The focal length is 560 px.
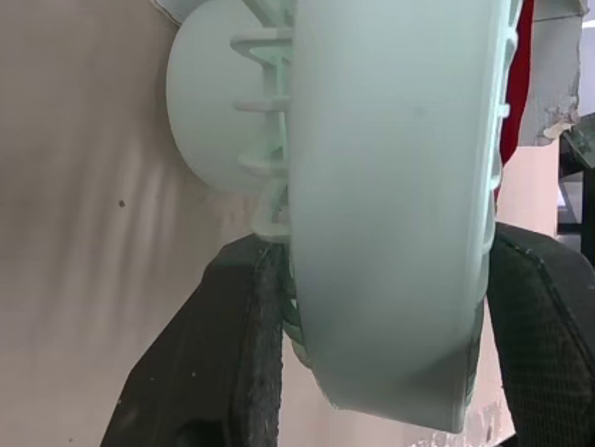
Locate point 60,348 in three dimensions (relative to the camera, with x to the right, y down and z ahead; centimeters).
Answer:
(-5.0, 2.6, 12.4)

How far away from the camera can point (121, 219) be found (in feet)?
0.444

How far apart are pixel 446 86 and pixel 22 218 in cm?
9.0

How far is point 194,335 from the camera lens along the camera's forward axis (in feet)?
0.220

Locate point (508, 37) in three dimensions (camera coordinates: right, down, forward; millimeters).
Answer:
(25, -22, 64)

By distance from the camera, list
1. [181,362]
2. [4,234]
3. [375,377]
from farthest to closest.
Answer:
[4,234] → [375,377] → [181,362]

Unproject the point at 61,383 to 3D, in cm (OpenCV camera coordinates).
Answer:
(-5.0, 3.4, 12.5)

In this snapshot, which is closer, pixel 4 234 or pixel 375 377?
pixel 375 377

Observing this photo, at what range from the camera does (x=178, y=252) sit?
148 mm

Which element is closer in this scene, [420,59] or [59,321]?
[420,59]

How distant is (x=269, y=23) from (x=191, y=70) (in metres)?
0.062

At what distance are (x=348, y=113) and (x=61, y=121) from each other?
7.9 cm

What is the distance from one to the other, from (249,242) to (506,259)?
0.038m

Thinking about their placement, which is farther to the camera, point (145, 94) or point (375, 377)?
point (145, 94)

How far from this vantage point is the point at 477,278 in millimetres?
70

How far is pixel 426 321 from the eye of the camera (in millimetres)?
75

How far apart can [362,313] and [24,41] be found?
88 millimetres

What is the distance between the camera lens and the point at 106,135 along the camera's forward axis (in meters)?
0.131

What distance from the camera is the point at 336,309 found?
0.080 metres

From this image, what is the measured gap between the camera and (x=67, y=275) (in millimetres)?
125

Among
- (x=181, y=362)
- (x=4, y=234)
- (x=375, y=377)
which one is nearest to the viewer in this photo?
(x=181, y=362)

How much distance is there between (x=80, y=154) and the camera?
12.6 centimetres
